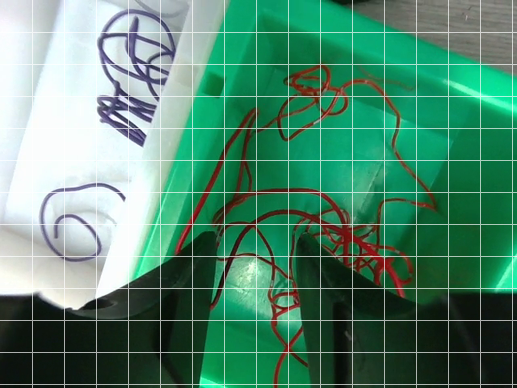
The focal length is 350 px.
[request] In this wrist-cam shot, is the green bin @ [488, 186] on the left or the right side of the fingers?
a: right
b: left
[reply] a
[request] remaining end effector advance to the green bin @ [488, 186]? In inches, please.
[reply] 0.4 inches
